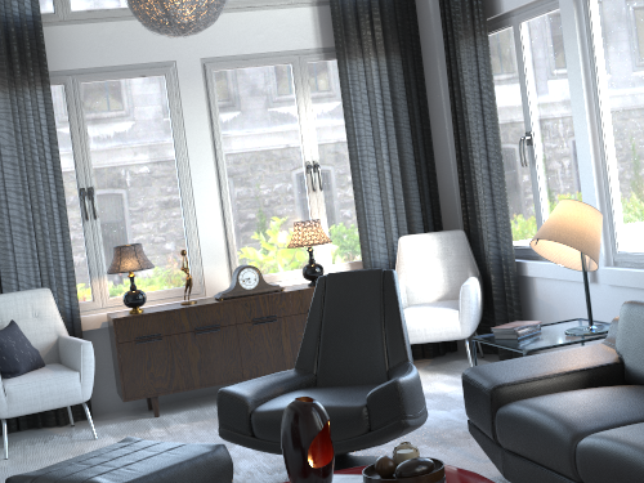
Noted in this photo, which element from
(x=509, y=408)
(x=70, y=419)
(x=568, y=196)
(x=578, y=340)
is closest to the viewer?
(x=509, y=408)

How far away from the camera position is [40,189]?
268 inches

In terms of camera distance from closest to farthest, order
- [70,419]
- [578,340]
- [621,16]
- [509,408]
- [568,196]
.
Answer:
[509,408]
[578,340]
[621,16]
[568,196]
[70,419]

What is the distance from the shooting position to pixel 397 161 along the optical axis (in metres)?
7.35

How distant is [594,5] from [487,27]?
1.03 metres

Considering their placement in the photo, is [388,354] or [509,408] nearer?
[509,408]

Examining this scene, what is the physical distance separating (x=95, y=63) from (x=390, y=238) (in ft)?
6.99

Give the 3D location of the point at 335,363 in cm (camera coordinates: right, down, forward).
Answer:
(6, 54, 505)

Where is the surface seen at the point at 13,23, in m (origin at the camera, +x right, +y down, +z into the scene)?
(-1.79, -1.27, 6.71)

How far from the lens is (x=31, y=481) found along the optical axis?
390 cm

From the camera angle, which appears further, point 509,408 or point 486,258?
point 486,258

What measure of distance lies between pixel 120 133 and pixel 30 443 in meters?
1.92

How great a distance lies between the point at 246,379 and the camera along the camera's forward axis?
6.75 m

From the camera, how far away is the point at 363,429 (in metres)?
4.44

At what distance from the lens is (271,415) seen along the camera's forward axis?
4577 millimetres

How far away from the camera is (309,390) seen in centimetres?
488

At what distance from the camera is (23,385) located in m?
6.11

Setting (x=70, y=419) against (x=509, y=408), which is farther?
(x=70, y=419)

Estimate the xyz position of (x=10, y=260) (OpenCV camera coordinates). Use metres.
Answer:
(-1.81, 0.11, 6.77)

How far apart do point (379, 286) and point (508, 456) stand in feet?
3.74

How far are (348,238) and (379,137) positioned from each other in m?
0.69

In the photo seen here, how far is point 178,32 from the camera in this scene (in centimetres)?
557

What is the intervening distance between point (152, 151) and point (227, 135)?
48 centimetres
